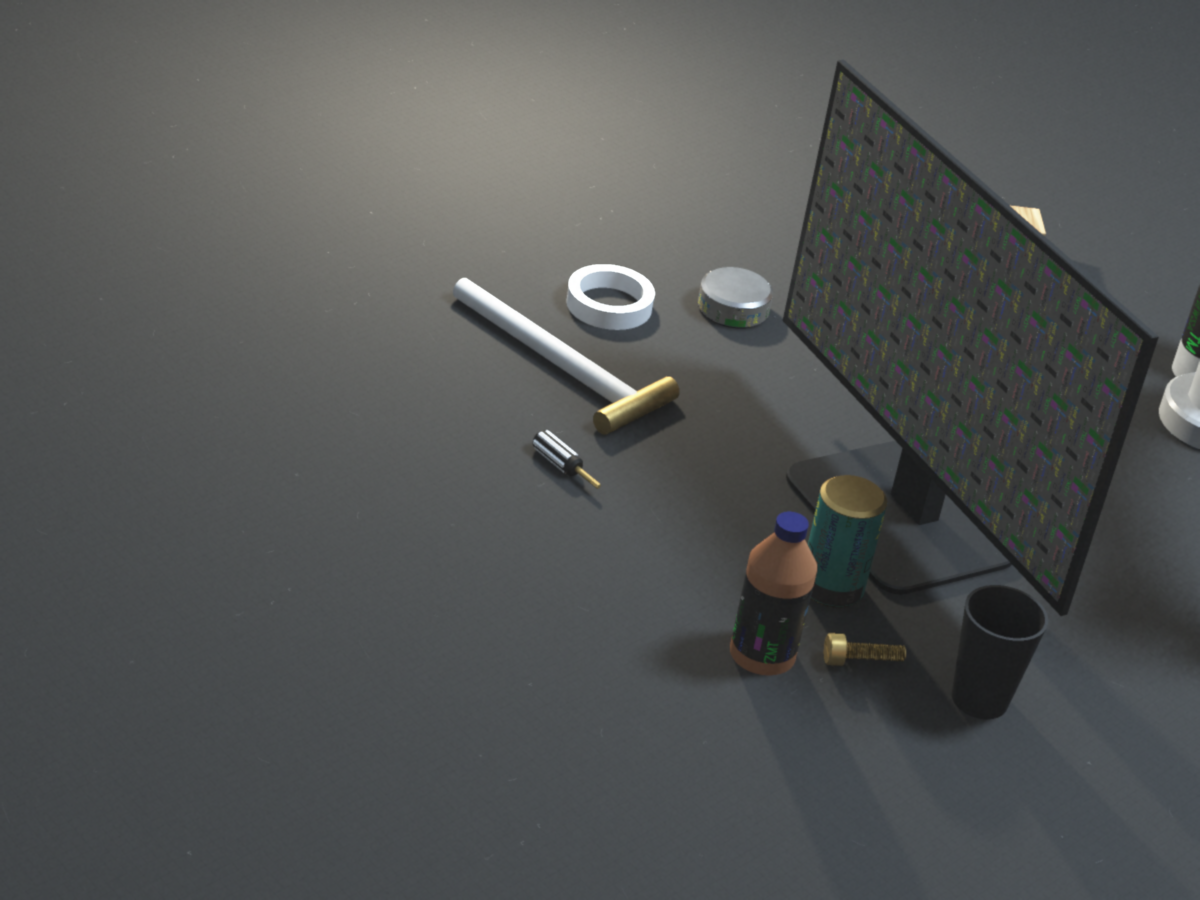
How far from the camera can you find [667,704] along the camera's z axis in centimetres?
215.1

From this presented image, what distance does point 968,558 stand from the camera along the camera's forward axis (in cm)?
237.2

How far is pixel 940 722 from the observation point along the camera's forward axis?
2.180 metres

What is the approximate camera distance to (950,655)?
2260mm

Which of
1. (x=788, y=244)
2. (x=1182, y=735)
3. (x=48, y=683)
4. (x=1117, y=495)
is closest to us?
(x=48, y=683)

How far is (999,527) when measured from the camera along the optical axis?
2.262 m

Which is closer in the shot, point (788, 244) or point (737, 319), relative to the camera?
point (737, 319)

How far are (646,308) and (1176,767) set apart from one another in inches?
32.53

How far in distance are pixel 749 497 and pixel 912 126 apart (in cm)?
42.6

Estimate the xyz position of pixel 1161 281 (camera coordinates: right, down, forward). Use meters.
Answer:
(0.704, -0.211, 2.893)

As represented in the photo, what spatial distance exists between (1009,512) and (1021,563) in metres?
0.051

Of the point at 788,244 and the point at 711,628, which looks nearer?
the point at 711,628

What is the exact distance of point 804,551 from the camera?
214.0 centimetres

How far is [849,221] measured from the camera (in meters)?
2.399

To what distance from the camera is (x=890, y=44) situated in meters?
3.334

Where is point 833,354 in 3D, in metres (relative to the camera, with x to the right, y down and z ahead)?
(0.250, -0.102, 2.473)

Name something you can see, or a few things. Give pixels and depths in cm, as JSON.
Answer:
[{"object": "bolt", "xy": [858, 650], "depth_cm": 221.7}]

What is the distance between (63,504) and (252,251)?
1.682 feet
